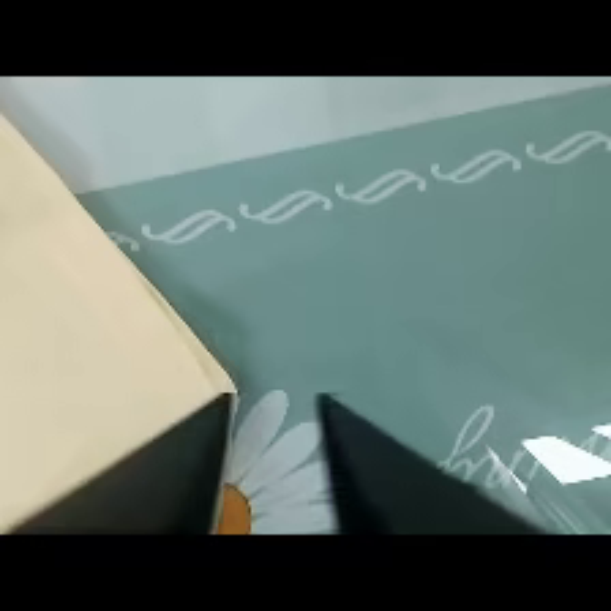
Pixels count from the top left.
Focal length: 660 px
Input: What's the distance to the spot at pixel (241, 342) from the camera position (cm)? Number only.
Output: 25.2
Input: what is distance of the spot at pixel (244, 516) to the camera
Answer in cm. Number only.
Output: 26.9
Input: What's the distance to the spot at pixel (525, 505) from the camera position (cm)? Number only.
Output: 28.1
